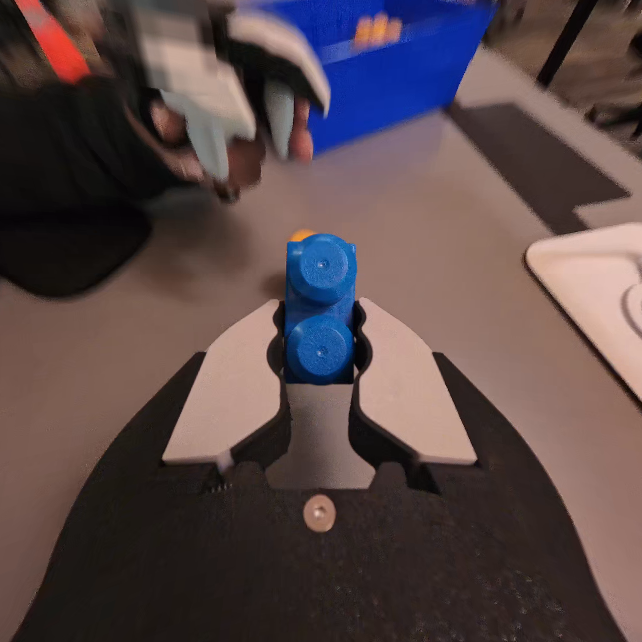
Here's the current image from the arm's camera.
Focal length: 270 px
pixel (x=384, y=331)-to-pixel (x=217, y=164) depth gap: 4.8 centimeters
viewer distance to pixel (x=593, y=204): 32.1 centimeters
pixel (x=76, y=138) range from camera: 24.3 centimeters
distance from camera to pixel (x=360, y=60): 29.5 centimeters
